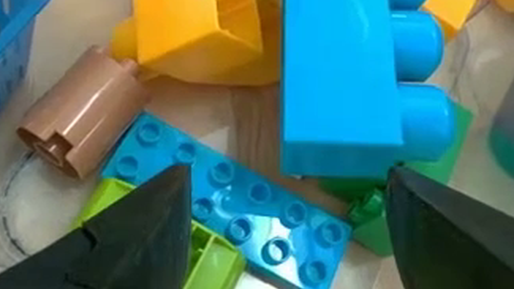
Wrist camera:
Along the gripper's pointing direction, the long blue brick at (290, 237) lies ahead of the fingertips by 7.0cm.
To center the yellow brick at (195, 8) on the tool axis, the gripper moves 2.8cm left and 2.2cm up.
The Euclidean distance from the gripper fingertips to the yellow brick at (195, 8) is 9.6cm.
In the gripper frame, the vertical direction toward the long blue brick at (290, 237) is down.
